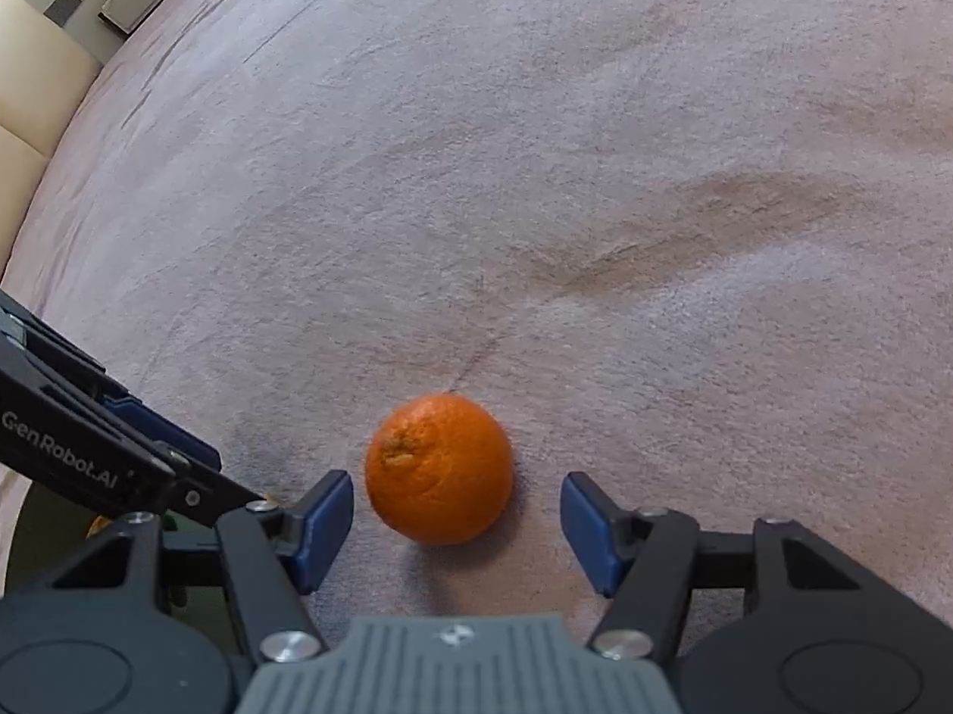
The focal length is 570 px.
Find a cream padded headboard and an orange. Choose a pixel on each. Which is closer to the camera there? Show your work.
Cream padded headboard: at (4, 89), depth ≈ 100.3 cm
Orange: at (439, 467), depth ≈ 16.2 cm
Compare the depths: 16.2 < 100.3
Closer to the camera: orange
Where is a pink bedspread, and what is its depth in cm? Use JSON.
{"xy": [618, 141], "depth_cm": 20.8}
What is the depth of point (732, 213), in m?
0.172
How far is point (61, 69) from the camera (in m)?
1.188
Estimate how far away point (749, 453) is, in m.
0.144
